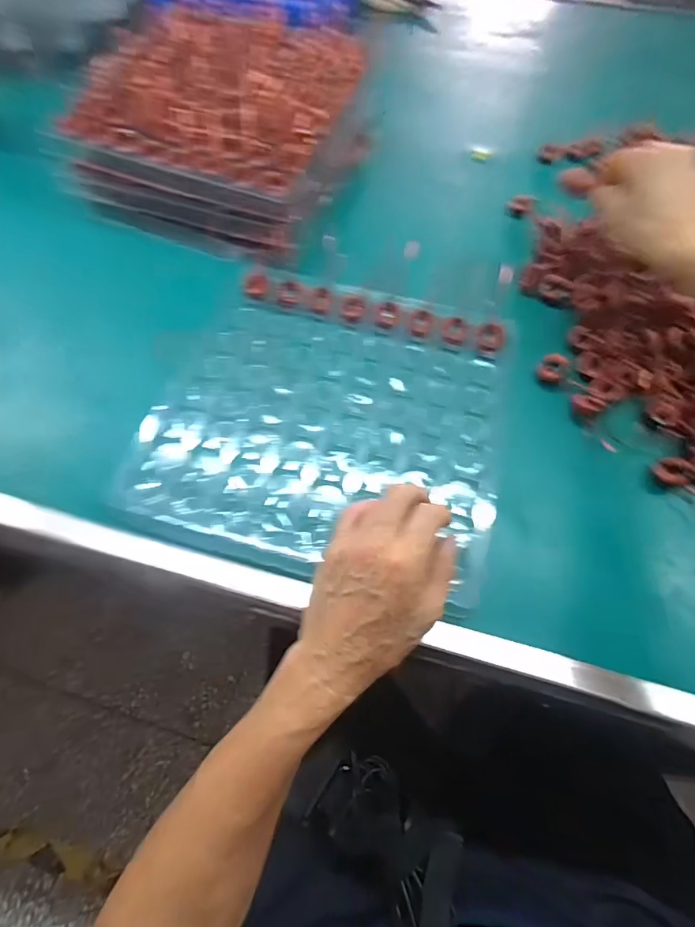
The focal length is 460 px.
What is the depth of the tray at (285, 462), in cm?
40.5
